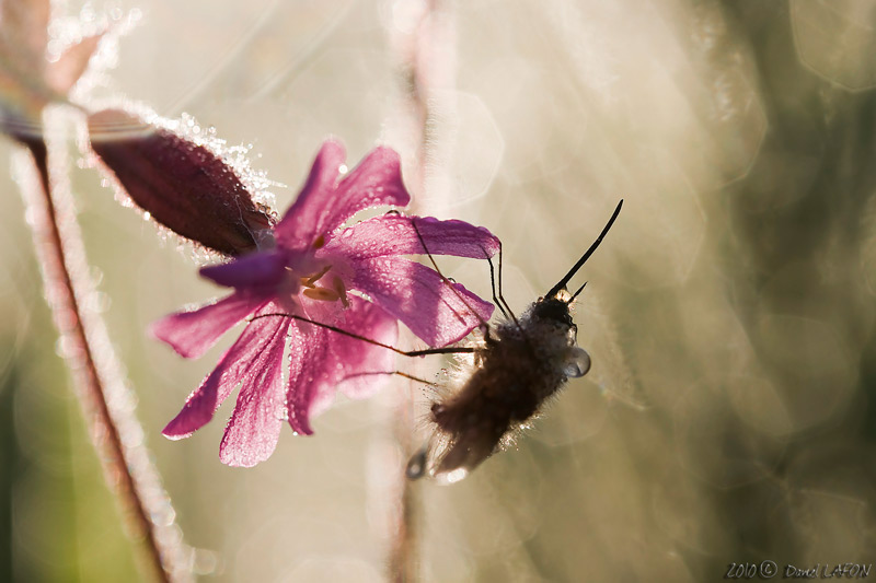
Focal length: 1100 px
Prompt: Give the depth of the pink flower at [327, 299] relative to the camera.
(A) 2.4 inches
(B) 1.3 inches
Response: A

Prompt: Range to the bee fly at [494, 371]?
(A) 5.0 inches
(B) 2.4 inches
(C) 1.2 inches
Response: B

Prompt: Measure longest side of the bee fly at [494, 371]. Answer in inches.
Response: 0.8 inches.

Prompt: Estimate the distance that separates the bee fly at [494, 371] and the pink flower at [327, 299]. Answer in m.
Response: 0.010 meters.

